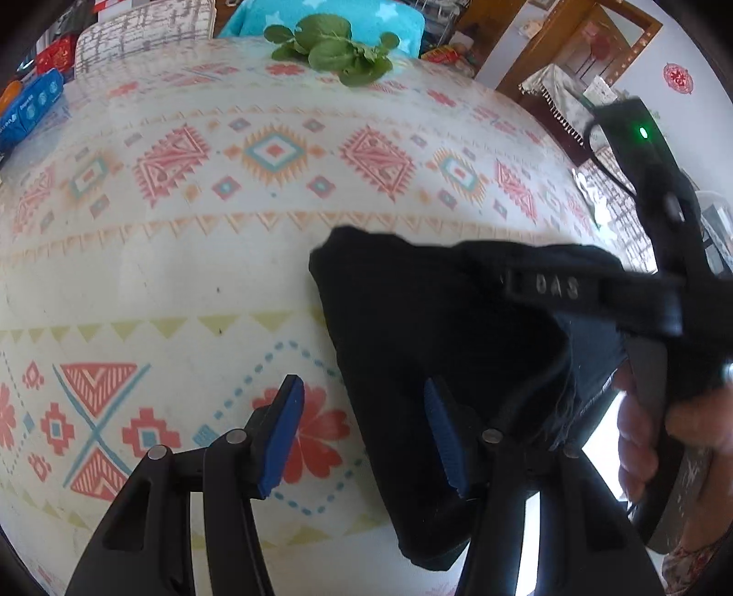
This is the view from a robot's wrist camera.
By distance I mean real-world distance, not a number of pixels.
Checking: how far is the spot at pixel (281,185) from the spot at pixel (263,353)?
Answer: Looks like 12.2 centimetres.
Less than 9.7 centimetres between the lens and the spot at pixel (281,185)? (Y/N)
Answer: N
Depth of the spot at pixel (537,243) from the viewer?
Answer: 26.2 centimetres.
